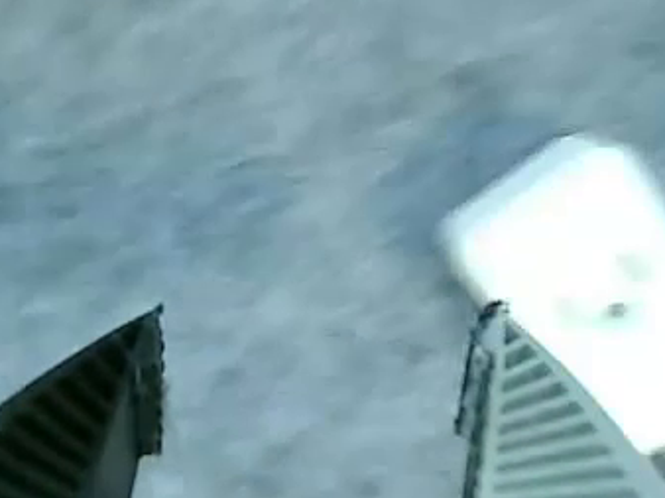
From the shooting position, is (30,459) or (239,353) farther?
(239,353)

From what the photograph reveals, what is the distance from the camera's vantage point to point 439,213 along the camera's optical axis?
6.56 inches

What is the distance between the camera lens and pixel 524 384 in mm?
114

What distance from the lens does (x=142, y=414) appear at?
120 mm

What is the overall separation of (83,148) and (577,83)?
8.9 cm

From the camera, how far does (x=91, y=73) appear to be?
15.9 cm

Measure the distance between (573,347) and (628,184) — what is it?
0.091ft

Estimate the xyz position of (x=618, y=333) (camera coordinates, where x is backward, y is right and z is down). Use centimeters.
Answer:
(-15.3, 4.6, 1.4)

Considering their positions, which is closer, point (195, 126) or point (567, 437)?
point (567, 437)

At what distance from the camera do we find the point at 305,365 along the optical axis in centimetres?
17.2

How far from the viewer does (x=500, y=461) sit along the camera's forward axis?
0.099 m

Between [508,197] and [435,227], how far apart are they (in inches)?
0.67

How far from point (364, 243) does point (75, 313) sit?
57 mm

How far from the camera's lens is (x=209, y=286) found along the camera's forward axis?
16.8 cm

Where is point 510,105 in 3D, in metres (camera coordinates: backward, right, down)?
(-0.163, 0.031, -0.025)

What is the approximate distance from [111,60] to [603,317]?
95mm

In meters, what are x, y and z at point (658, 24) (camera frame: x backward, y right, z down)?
(-0.161, 0.055, -0.039)

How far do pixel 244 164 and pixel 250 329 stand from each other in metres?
0.032

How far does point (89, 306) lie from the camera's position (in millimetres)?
168

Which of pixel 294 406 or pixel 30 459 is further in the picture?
pixel 294 406

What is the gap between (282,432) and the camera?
0.572 ft
